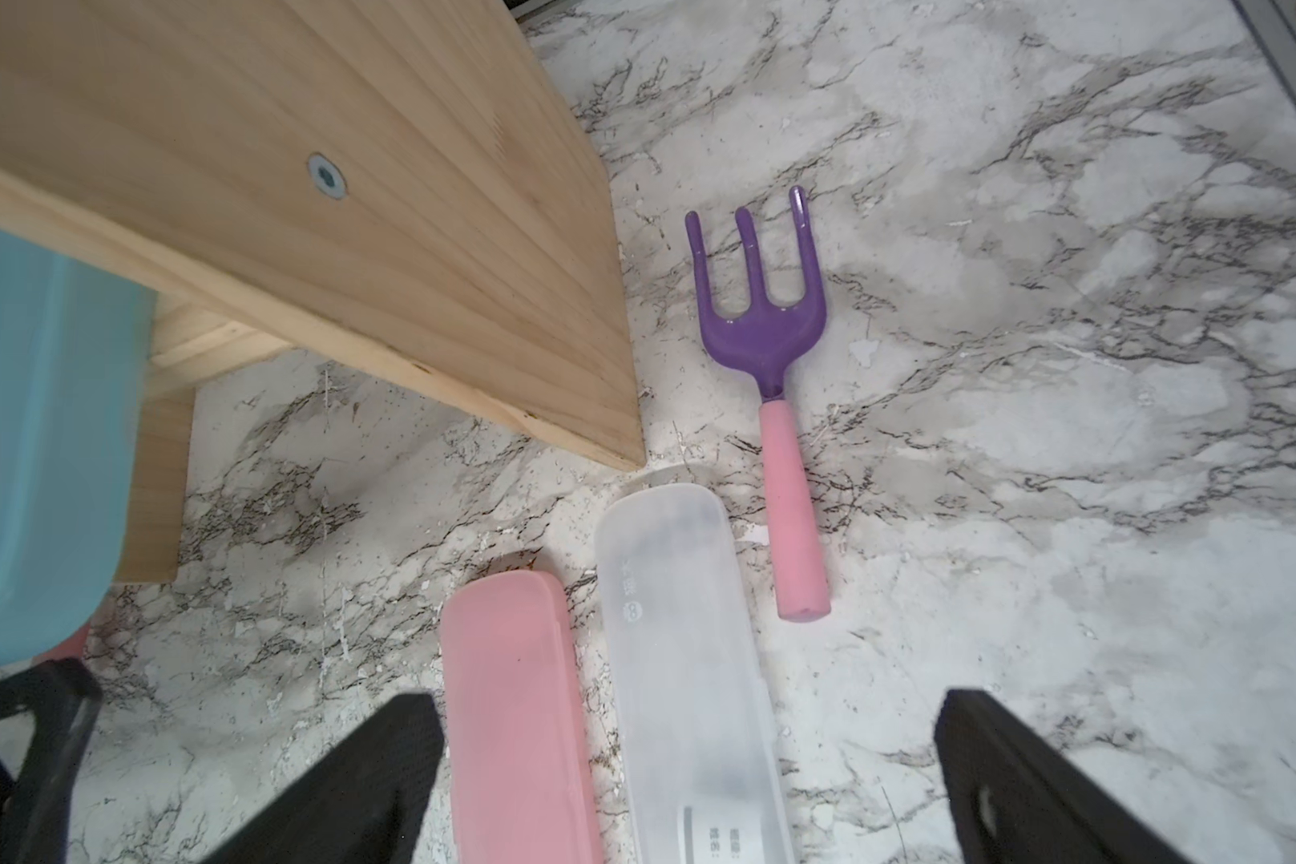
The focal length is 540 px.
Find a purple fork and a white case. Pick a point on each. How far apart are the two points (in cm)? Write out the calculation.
Purple fork: pixel (764, 335), depth ~ 30.0 cm
White case: pixel (689, 696), depth ~ 27.0 cm
Difference across the image ~ 17.8 cm
Depth difference = 30.0 - 27.0 = 3.0 cm
Total distance = sqrt(difference across the image**2 + depth difference**2) = sqrt(17.8**2 + 3.0**2) = 18.1 cm
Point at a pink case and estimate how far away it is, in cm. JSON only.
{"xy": [519, 735], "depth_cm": 28.6}
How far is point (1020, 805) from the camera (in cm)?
7.3
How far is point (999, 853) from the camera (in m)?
0.077
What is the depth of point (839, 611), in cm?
26.6
